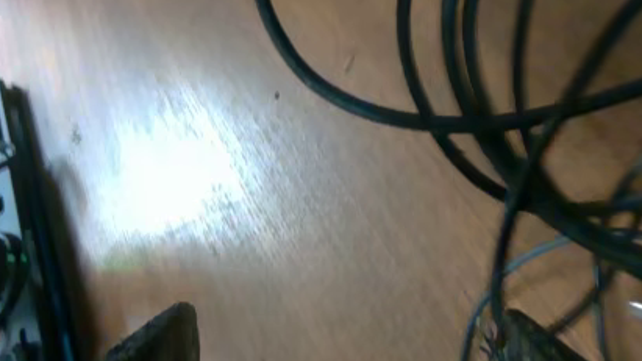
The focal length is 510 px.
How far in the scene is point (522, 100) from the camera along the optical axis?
0.784 feet

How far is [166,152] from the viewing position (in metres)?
0.36

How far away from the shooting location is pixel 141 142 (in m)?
0.37

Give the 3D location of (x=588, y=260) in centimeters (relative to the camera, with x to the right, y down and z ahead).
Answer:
(11.3, 3.4, 21.0)

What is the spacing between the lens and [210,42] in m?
0.37

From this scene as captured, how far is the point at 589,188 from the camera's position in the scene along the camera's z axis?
0.710 ft

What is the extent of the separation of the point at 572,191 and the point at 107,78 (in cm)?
35.8

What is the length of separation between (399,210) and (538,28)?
11.6 cm

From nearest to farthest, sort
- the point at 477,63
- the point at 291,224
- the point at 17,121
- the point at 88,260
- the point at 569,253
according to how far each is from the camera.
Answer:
the point at 569,253 → the point at 477,63 → the point at 291,224 → the point at 88,260 → the point at 17,121

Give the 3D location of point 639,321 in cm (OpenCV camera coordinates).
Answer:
(12.6, 5.5, 19.6)

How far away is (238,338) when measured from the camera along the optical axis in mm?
289

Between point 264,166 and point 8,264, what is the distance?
189mm

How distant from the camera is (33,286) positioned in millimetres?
347

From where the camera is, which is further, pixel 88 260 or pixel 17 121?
pixel 17 121

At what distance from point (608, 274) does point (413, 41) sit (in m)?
0.15

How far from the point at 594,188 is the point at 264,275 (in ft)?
0.58

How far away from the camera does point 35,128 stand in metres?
0.45

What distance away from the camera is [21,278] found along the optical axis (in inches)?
13.74

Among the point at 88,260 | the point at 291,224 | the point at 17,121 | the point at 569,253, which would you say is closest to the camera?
the point at 569,253

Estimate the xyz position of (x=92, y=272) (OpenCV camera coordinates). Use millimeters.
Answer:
(-156, 63, 363)

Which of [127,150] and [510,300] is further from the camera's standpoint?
[127,150]

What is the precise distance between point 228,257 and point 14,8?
418 millimetres
